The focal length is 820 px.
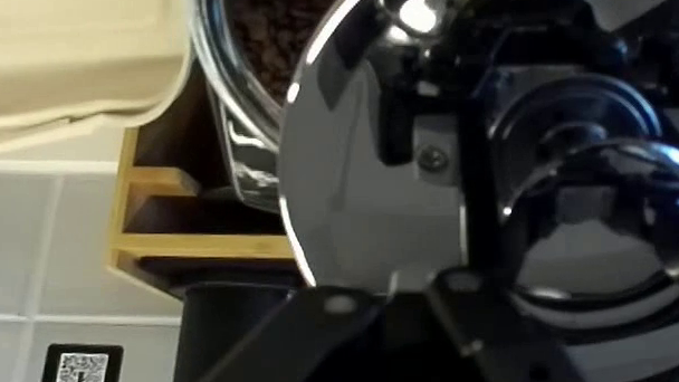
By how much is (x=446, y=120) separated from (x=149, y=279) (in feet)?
1.069

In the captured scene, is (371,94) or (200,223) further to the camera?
(200,223)

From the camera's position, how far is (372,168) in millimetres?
174

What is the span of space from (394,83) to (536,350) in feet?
0.261

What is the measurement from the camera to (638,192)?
145mm

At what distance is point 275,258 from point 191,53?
0.441ft

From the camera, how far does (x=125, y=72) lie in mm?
349

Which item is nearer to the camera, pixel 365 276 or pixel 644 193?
pixel 644 193

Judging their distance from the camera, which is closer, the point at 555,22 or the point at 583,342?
the point at 555,22

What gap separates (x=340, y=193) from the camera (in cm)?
17.8

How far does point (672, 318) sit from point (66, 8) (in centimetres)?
28.6

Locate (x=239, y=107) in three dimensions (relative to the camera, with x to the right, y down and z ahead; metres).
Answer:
(-0.035, -0.030, 0.295)

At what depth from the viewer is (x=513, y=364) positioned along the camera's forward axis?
96 millimetres

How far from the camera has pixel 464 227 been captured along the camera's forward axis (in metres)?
0.149

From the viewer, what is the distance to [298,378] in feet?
0.340

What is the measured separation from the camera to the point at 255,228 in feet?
1.430

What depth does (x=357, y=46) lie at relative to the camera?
16.3cm

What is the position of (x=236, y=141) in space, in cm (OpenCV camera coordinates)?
(-3.9, -1.9, 32.0)

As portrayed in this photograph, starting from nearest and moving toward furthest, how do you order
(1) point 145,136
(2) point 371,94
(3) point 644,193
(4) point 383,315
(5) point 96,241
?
(4) point 383,315, (3) point 644,193, (2) point 371,94, (1) point 145,136, (5) point 96,241

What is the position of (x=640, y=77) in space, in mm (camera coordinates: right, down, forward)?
(61, -23, 161)

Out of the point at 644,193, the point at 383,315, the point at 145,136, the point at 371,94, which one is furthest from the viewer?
the point at 145,136

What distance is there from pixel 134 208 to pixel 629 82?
1.072 feet
